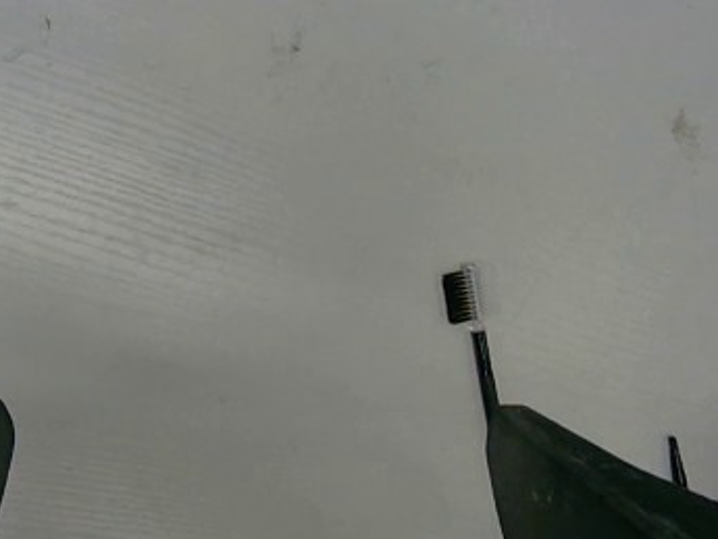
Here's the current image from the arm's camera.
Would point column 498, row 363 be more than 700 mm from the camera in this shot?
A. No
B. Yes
A.
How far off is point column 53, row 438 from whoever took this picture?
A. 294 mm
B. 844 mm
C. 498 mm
A.
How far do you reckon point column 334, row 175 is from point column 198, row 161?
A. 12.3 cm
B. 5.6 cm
B.
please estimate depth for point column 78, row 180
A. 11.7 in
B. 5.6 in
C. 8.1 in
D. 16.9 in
A.
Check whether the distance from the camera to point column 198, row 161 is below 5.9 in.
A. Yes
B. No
B.
